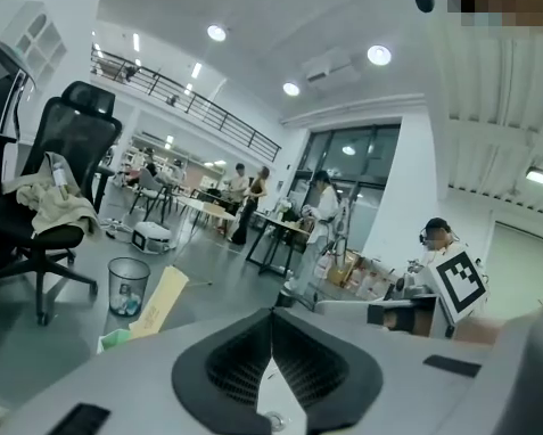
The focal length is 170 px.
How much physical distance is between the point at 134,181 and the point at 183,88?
11.452 ft

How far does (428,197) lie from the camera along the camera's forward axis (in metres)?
2.864

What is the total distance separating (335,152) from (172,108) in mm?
5542

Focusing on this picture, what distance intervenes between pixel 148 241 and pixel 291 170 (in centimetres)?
557.1

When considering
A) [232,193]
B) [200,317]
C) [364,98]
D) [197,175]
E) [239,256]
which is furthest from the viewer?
[197,175]

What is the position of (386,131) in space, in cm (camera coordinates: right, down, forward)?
(343.4, -259.9, 431.9)

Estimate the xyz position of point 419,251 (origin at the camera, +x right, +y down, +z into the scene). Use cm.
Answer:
(291.3, 64.7, 274.8)

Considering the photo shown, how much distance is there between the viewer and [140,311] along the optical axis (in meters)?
0.831

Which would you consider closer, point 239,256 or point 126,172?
point 239,256

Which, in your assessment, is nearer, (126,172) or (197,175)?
(126,172)

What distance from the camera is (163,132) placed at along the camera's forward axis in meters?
4.859

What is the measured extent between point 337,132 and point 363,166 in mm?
1979

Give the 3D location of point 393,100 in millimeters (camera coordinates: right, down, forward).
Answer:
(3223, -3128, 3525)

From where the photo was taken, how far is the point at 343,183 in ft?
16.395

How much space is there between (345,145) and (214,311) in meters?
5.983

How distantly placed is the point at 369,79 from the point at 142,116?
680.8 cm

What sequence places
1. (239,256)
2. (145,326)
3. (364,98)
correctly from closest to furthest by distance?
(145,326) → (239,256) → (364,98)

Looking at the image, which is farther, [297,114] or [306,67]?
[297,114]

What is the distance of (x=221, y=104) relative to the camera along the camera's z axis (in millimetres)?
5542

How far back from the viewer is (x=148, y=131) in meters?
4.634

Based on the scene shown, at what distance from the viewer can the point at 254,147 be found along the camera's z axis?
645.9 centimetres

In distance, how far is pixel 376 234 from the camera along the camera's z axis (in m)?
3.567

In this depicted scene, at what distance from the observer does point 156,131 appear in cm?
474.6
